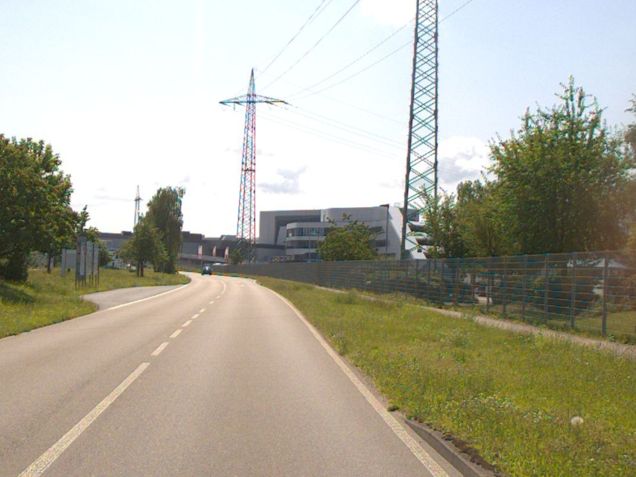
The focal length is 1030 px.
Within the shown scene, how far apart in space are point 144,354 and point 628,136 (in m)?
21.9

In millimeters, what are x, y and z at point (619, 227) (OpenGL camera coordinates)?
(10377, 330, -36666)

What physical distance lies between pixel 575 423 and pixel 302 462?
8.63 feet

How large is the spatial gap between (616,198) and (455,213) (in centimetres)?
1468

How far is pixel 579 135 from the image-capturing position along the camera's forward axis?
131 feet

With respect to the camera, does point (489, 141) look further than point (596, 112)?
Yes

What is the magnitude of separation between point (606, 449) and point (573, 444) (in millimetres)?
239

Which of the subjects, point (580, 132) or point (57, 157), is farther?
point (57, 157)

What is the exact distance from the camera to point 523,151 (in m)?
39.1

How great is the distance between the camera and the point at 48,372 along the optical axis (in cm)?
1469

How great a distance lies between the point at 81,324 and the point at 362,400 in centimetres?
1625

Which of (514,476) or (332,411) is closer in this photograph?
(514,476)

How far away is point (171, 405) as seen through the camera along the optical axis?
37.6ft

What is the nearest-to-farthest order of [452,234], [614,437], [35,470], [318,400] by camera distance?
[35,470], [614,437], [318,400], [452,234]

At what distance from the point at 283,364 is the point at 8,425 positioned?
738 cm

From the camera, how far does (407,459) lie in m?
8.46

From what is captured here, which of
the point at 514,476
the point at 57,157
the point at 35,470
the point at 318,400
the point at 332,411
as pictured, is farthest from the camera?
the point at 57,157

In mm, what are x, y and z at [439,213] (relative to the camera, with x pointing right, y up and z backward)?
(5732, 1105, -49399)

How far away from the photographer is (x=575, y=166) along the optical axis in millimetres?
35863

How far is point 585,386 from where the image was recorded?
44.5 feet

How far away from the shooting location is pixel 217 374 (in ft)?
48.5

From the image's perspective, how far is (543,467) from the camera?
23.7 ft

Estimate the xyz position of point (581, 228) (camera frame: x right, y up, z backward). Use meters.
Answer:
(9.00, 0.31, -36.19)
